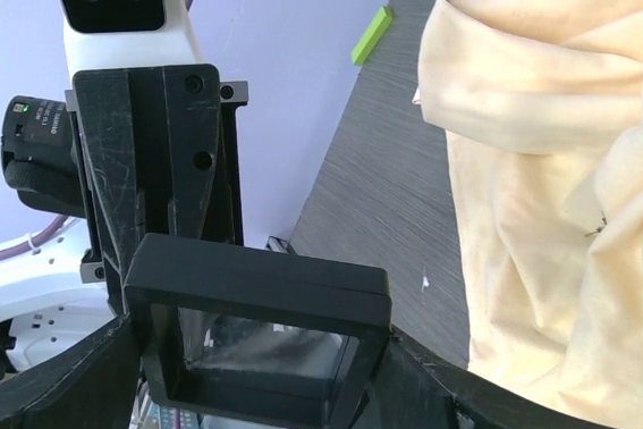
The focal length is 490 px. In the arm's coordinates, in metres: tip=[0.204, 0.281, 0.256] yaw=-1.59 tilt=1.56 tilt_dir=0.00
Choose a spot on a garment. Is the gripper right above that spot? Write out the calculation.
Garment: pixel (582, 93)
Where the gripper would land: (255, 329)
Error right in the image ≈ 0.052 m
Error up in the image ≈ 0.187 m
Image right, in the arm's axes = (cos(yaw), sin(yaw)) = (cos(-1.59), sin(-1.59)) = (-0.019, -1.000)
Image up, in the arm's axes = (-sin(yaw), cos(yaw)) = (1.000, -0.019)
Move = error right · image right + error up · image up = 0.052 · (-0.019, -1.000) + 0.187 · (1.000, -0.019) = (0.186, -0.056) m
New position = tip + move = (0.204, 0.281) + (0.186, -0.056) = (0.390, 0.225) m
Length of the move = √(0.186² + (-0.056)²) = 0.194 m
Lined up (within 0.02 m)? 0.194 ≥ 0.02, so no
